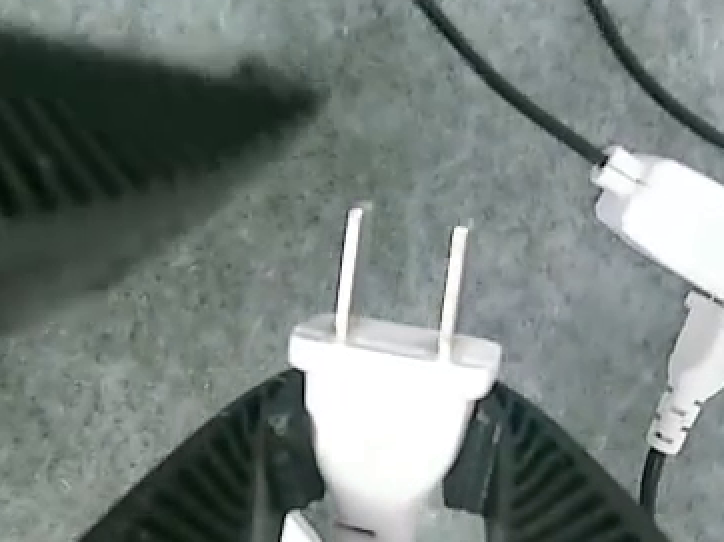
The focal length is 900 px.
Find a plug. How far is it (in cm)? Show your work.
Location: (395, 389)
Opposite edges: (305, 392), (457, 454)
Apparent span = √((457 − 305)² + (454 − 392)²) = 164 px
True span ≈ 2.2 cm
Distance = focal length × true span ÷ apparent span = 900 × 2.2 ÷ 164 = 12.1 cm
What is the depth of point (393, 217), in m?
0.21
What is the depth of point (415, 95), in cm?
21.3
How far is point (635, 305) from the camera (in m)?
0.23
